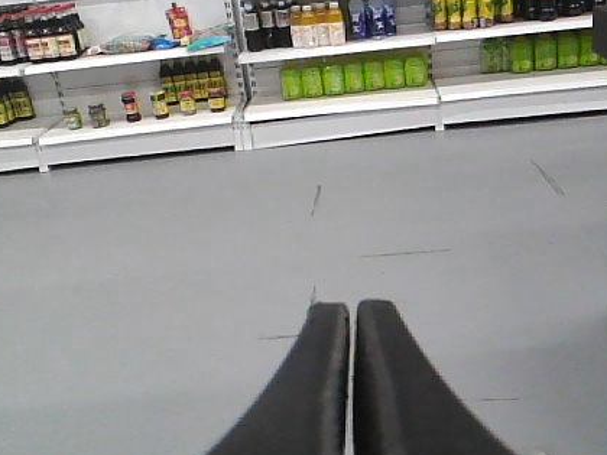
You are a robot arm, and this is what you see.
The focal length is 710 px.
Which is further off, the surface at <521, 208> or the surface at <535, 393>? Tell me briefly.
Probably the surface at <521, 208>.
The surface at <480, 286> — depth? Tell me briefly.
Roughly 6.5 feet from the viewpoint.
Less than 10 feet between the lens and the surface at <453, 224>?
yes
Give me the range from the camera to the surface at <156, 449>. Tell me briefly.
Close to 5.1 feet.
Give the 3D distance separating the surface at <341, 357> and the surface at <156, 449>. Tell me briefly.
I get 5.1 feet.
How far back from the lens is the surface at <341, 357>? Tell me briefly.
Its depth is about 0.3 feet.
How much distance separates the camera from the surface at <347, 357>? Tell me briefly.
About 0.3 feet from the camera.
